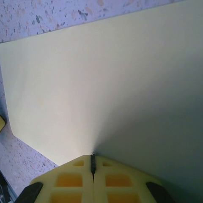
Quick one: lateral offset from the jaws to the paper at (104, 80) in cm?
Right by 0.4 centimeters
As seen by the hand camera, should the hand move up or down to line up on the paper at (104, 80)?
Up
